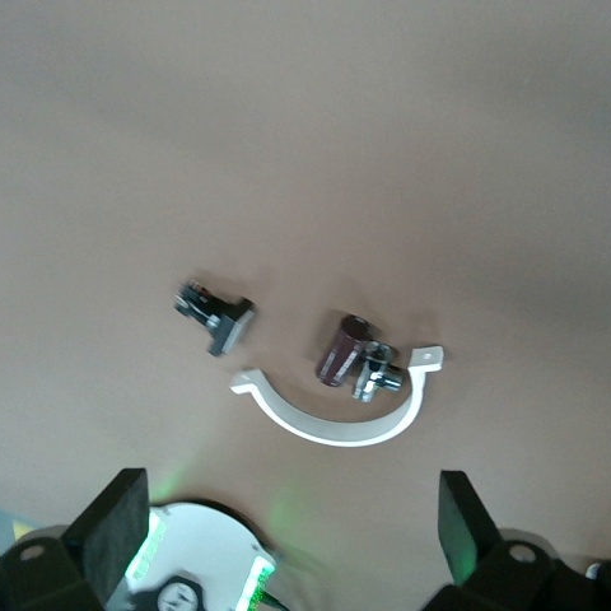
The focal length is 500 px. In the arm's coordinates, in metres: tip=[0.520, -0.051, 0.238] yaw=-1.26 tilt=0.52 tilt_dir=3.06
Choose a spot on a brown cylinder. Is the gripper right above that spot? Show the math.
Brown cylinder: pixel (344, 348)
Where the gripper would land: (378, 222)
Gap right in the picture ≈ -0.021 m
Gap up in the picture ≈ -0.102 m
Picture right, in the arm's axes = (cos(yaw), sin(yaw)) = (cos(-1.26), sin(-1.26)) = (0.306, -0.952)
Picture up, in the arm's axes = (-sin(yaw), cos(yaw)) = (0.952, 0.306)
Move = gap right · picture right + gap up · picture up = -0.021 · (0.306, -0.952) + (-0.102) · (0.952, 0.306) = (-0.104, -0.011) m
Target = tip + move = (0.520, -0.051) + (-0.104, -0.011) = (0.416, -0.062) m
Distance to move = √((-0.104)² + (-0.011)²) = 0.105 m
Lined up (within 0.02 m)? 0.105 ≥ 0.02, so no
